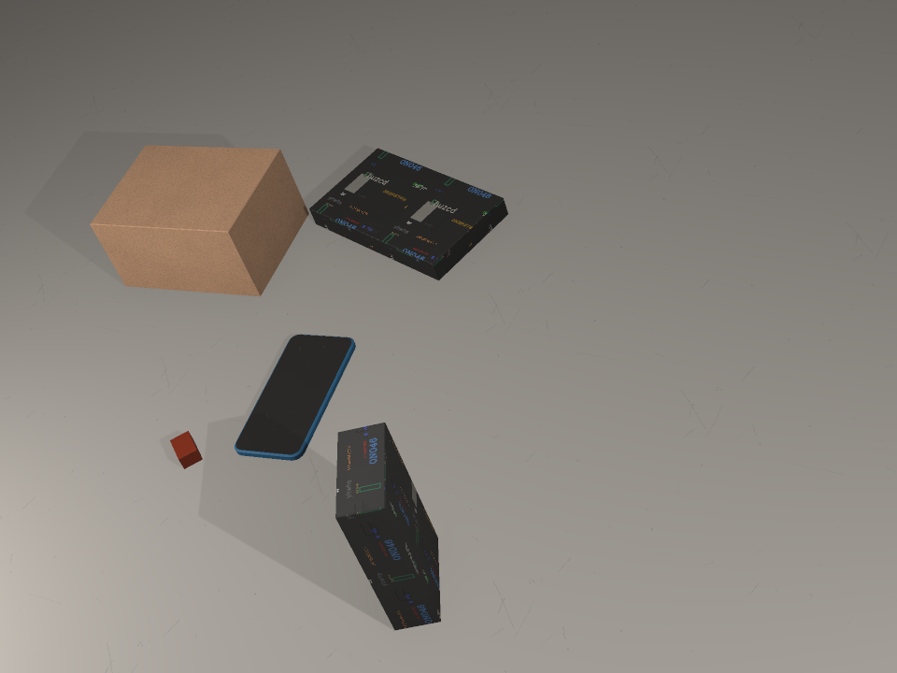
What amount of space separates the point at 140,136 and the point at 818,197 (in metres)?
0.856

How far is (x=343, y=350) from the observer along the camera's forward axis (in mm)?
1543

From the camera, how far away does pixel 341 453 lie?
1.236 meters

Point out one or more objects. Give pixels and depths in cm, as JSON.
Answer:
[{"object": "box", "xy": [409, 212], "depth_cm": 163.8}]

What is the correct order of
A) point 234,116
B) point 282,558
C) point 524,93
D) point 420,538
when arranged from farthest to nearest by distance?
1. point 234,116
2. point 524,93
3. point 282,558
4. point 420,538

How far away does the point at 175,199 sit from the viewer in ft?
5.404

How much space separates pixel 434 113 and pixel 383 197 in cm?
17.2

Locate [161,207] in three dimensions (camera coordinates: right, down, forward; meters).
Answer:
(-0.304, -0.137, 1.645)

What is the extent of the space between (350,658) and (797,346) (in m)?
0.483

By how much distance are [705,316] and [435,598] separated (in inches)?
14.98

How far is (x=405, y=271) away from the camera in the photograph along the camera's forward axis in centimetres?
161.3

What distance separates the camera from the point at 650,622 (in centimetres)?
123.5

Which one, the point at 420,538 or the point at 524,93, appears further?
the point at 524,93

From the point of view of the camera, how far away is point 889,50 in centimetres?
164.7

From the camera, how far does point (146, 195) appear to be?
1.667 m

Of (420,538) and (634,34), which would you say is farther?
(634,34)

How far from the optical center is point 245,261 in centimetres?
161.6

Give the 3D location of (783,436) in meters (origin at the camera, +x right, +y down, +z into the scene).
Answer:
(0.287, 0.086, 1.328)
